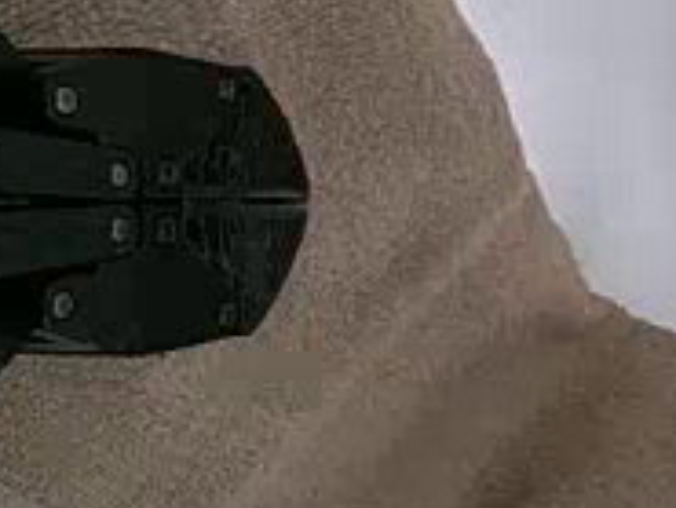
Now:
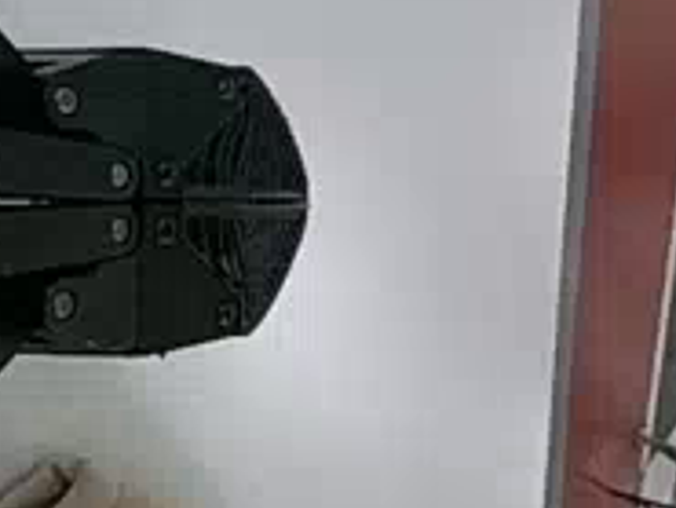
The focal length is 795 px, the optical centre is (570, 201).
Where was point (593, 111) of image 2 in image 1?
out of view
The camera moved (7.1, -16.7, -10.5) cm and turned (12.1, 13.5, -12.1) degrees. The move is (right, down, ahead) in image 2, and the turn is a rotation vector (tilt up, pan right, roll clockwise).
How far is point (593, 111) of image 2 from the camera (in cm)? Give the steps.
Match in image 1: out of view, so can't triangulate
Depth by eye ≈ 266.8 cm
